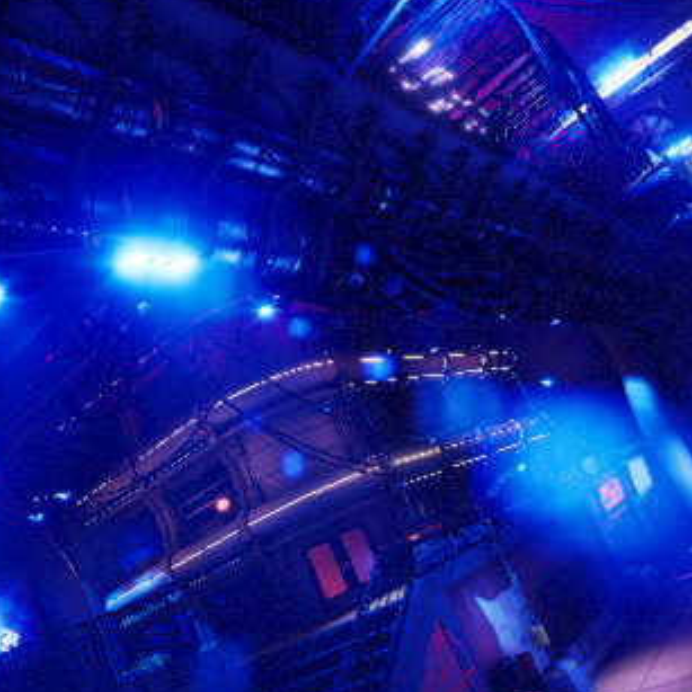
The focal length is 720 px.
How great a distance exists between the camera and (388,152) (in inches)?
540

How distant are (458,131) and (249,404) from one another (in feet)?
52.5

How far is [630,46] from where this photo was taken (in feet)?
154

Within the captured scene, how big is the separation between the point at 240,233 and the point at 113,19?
3.55 m

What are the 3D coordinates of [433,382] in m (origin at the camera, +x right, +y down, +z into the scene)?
(4.47, 1.84, 37.00)

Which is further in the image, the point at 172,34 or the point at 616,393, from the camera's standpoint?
the point at 616,393

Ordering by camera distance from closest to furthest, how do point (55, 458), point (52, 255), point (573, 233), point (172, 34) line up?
point (52, 255) → point (172, 34) → point (573, 233) → point (55, 458)

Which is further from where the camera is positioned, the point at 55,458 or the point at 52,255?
the point at 55,458

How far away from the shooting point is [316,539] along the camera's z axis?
91.3 feet

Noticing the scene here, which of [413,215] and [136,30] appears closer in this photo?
[136,30]

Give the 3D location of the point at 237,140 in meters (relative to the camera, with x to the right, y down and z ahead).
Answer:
(-1.50, -2.84, 9.95)

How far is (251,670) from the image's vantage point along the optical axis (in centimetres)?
2045

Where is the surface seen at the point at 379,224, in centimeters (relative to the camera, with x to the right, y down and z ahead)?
(69, -252, 1492)

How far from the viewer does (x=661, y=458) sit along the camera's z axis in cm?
3674

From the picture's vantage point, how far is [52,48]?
8.15m

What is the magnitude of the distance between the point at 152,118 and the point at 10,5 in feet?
6.98

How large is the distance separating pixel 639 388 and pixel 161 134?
3538cm

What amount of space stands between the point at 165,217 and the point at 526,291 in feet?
44.1

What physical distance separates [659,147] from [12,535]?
137 feet

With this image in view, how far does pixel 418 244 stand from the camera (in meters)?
15.3

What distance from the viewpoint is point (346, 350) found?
32818mm

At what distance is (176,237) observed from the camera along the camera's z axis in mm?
9887

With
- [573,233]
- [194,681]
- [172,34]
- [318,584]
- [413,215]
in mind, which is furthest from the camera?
[318,584]
